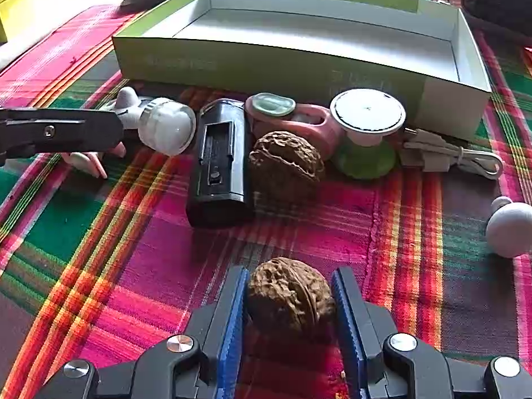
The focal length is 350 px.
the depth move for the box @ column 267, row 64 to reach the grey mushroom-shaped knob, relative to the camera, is closer
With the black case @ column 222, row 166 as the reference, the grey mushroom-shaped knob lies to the right in the picture.
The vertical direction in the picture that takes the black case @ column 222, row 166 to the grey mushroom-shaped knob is down.
